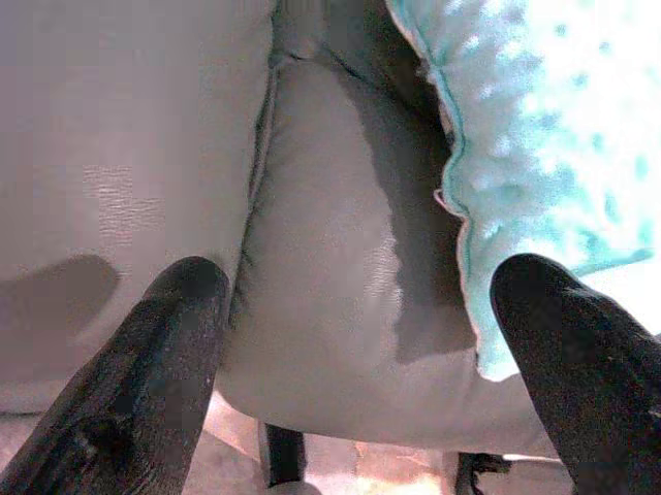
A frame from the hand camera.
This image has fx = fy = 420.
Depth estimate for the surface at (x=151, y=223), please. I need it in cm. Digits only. 16.3
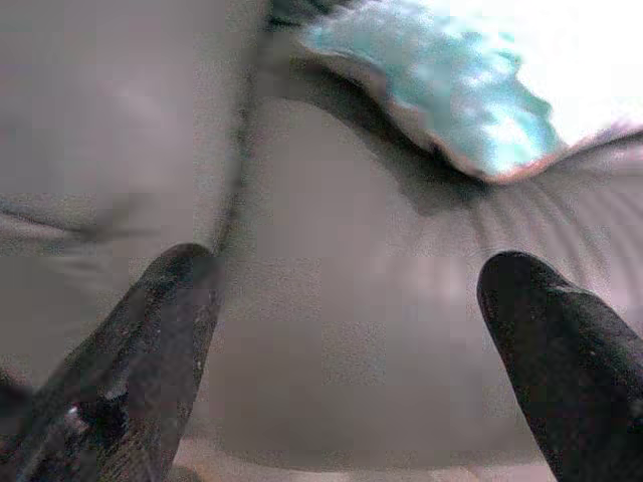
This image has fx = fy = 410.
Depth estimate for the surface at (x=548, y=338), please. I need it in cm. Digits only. 7.5
